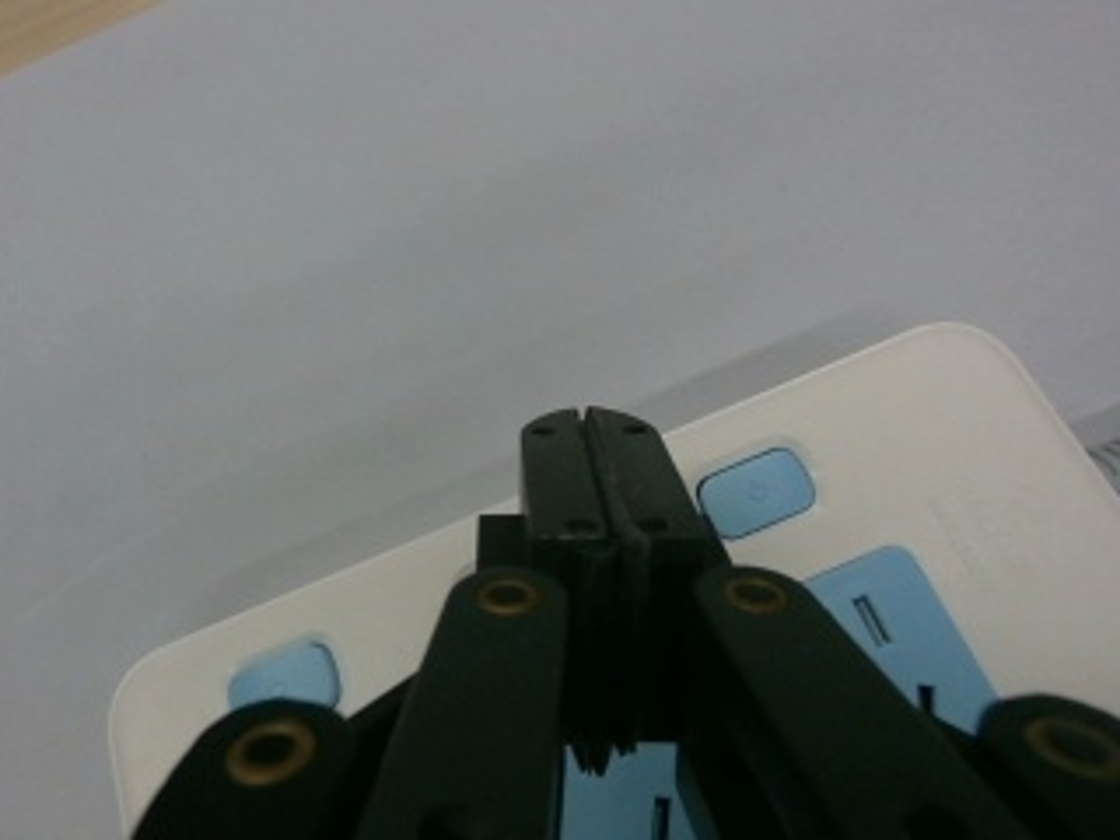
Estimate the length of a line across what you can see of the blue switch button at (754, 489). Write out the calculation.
Actual size ≈ 1.0 cm
Edges: (743, 464), (768, 522)
Size in pixels = √((768 - 743)² + (522 - 464)²) = 63 px
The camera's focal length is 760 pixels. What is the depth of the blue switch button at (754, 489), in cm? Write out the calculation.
Depth = focal length · actual size / size in pixels = 760 · 1.0 / 63 = 12.1 cm
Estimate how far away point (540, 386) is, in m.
0.170
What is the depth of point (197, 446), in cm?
17.8
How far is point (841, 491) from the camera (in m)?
0.123
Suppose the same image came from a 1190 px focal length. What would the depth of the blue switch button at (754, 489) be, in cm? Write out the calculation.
Depth = focal length · actual size / size in pixels = 1190 · 1.0 / 63 = 18.9 cm
